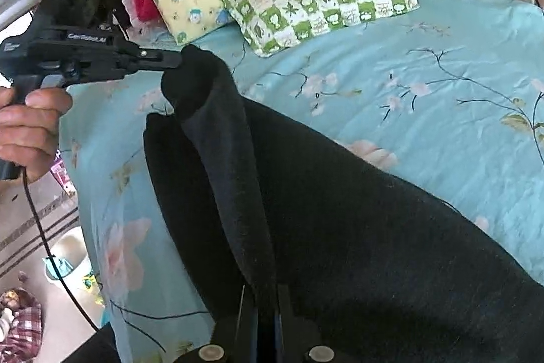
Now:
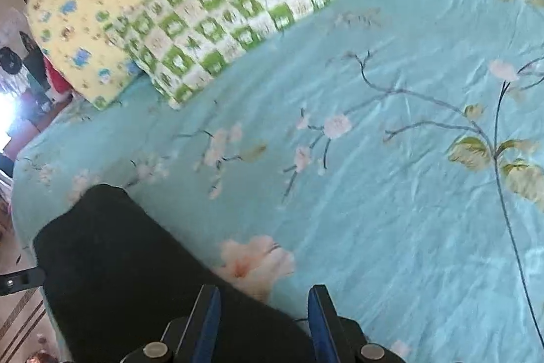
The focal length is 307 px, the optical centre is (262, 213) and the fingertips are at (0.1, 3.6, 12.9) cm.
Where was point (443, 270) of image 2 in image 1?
[504, 180]
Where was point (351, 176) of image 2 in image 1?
[433, 119]
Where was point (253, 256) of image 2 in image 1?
[360, 152]
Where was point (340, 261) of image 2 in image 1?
[432, 164]
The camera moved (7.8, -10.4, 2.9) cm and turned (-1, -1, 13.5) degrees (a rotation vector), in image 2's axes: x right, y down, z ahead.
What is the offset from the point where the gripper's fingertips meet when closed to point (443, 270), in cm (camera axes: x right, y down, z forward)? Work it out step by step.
Match in image 1: (504, 180)
Lens distortion: too large to triangulate
Depth ~ 14.9 cm
Right of the camera ~ 10.2 cm
Down from the camera ~ 3.2 cm
Offset = (right, down, depth) - fingertips = (10.2, 3.2, 14.9) - (0.1, 3.6, 12.9) = (10.1, -0.4, 2.0) cm
Between the fingers? no
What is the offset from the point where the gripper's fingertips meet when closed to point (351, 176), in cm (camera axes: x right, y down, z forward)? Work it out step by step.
Match in image 1: (433, 119)
Lens distortion: too large to triangulate
Depth ~ 21.6 cm
Right of the camera ~ 6.5 cm
Down from the camera ~ -2.7 cm
Offset = (right, down, depth) - fingertips = (6.5, -2.7, 21.6) - (0.1, 3.6, 12.9) = (6.4, -6.3, 8.7) cm
Between the fingers? no
